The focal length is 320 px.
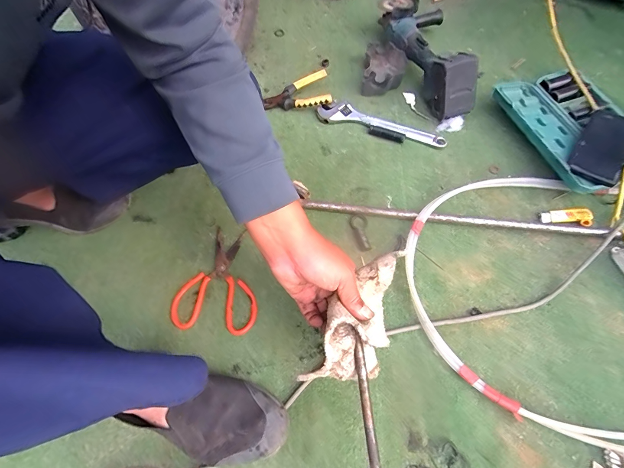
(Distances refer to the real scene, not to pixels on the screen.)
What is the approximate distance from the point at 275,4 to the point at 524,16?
750mm

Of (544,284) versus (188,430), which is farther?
(544,284)

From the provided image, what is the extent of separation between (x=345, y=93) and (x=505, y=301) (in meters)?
0.59

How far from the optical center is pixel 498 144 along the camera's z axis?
2.292ft

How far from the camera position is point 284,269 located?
363 mm

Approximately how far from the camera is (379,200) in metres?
0.63

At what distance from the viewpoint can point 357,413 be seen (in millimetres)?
462

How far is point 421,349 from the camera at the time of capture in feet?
1.65

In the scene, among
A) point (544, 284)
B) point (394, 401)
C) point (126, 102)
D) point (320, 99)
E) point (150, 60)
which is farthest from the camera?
point (320, 99)

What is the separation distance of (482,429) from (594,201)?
1.525ft

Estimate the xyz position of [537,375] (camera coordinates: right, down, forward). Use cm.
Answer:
(33.6, 21.0, 47.6)

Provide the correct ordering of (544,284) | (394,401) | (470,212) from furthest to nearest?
1. (470,212)
2. (544,284)
3. (394,401)

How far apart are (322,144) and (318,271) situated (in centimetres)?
42.8

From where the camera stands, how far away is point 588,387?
458 millimetres

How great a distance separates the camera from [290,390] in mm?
477

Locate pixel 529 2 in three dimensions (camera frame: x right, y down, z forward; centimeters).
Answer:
(62.5, -66.5, 91.7)

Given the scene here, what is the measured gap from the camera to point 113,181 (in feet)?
1.66

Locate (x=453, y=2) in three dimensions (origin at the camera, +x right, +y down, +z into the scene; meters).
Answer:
(0.458, -0.750, 1.036)

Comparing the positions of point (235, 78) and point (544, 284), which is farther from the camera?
point (544, 284)

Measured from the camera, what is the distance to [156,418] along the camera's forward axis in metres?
0.42

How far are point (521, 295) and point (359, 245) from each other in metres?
0.28

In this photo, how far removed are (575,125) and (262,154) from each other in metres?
0.69

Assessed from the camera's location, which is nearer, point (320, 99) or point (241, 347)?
point (241, 347)
